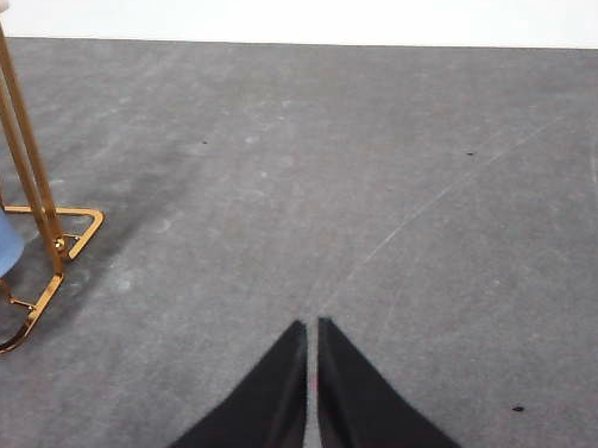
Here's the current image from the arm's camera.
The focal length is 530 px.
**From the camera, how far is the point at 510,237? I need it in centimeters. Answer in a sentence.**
The estimated depth of the point at 510,237 from the camera is 34.5 centimeters.

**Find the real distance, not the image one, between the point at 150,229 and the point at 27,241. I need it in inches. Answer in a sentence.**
As the crow flies, the point at 150,229 to the point at 27,241 is 3.1 inches.

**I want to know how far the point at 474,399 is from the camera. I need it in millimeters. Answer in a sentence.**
From the viewpoint of this photo, the point at 474,399 is 246 millimeters away.

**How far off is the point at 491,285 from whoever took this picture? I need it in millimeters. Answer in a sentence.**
The z-distance from the camera to the point at 491,285 is 308 millimeters.

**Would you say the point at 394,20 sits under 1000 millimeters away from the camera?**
Yes

